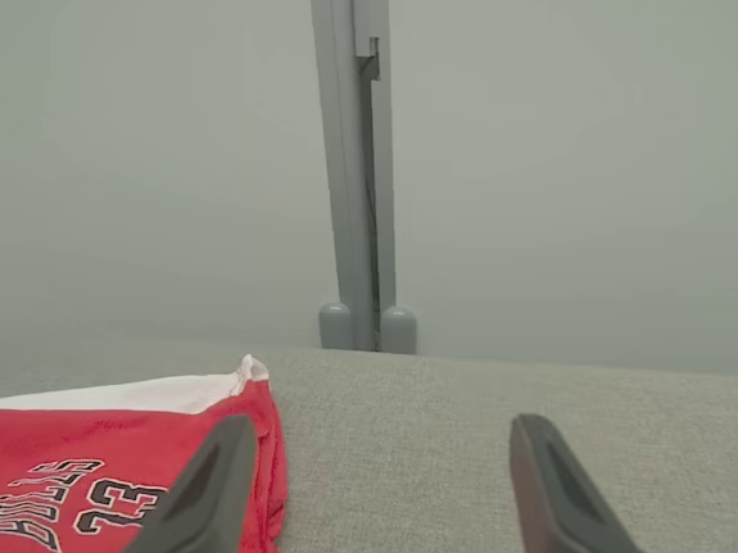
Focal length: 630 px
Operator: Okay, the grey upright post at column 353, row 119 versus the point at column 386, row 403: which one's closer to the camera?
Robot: point at column 386, row 403
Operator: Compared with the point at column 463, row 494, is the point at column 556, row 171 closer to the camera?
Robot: no
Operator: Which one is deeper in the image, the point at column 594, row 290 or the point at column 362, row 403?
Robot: point at column 594, row 290
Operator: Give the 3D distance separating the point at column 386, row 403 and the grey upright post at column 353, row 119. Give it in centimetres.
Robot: 38.0
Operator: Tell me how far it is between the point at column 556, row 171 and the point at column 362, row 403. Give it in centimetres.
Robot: 37.0
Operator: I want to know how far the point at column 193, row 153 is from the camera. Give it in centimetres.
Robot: 67.8
